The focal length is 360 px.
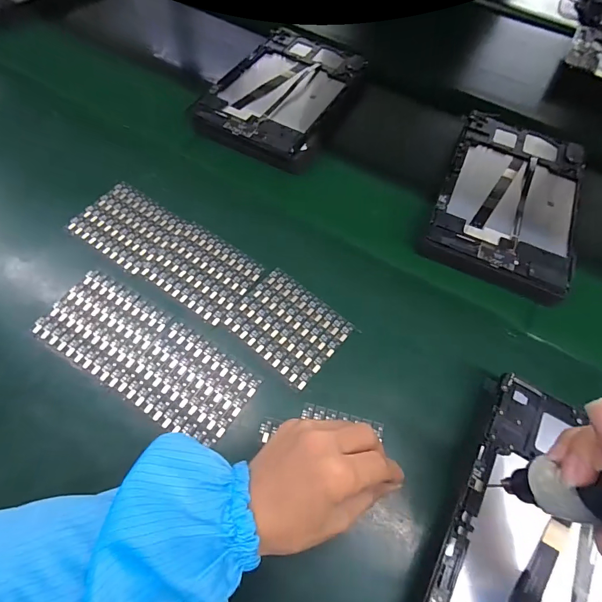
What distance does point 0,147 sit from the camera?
0.54 metres

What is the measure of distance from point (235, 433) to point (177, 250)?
0.634ft

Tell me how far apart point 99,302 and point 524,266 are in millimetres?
423

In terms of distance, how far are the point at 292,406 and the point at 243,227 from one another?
221 millimetres

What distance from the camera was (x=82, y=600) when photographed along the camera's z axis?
197mm

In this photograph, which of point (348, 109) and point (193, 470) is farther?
point (348, 109)

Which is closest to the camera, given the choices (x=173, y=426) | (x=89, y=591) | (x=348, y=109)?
(x=89, y=591)

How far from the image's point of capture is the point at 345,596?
0.27 meters

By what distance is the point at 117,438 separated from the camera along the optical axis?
0.30m

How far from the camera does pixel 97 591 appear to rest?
7.86 inches

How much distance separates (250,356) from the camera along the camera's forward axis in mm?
330

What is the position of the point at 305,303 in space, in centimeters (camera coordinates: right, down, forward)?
(0.4, 0.3, 35.8)

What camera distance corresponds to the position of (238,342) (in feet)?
1.10

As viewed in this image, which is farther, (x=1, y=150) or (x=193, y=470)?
(x=1, y=150)

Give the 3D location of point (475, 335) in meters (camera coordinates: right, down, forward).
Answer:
(0.171, 0.034, 0.355)

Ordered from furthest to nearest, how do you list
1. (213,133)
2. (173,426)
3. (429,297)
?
(213,133)
(429,297)
(173,426)

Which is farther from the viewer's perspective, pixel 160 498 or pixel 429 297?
pixel 429 297

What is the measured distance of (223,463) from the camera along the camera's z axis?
10.10 inches

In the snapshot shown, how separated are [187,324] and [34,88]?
51.7 cm

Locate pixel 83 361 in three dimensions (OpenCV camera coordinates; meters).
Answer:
(-0.192, 0.053, 0.320)

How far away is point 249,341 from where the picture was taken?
33.6 centimetres

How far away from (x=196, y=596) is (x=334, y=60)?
0.61 m

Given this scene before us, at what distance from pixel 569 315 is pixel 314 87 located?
41.6 centimetres
